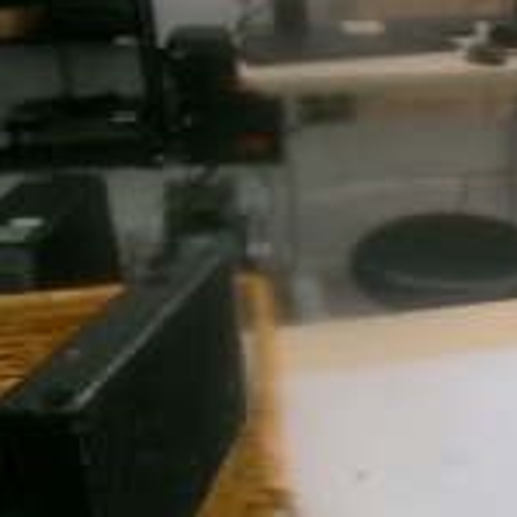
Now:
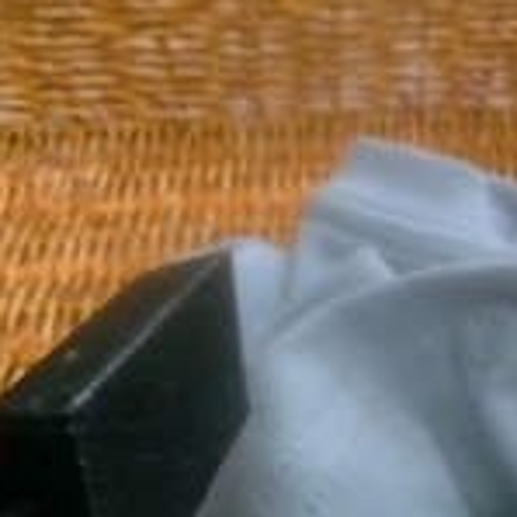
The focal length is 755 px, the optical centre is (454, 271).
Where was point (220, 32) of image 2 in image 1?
out of view
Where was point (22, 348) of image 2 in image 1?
out of view
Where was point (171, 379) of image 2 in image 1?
on the gripper
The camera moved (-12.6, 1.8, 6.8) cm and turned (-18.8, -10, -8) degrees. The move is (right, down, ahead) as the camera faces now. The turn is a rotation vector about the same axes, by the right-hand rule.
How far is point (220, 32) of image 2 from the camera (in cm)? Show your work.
Same point in image 1: out of view, so can't triangulate
Depth ≈ 28.3 cm
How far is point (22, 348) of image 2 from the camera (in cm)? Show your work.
Same point in image 1: out of view, so can't triangulate
Depth ≈ 22.3 cm
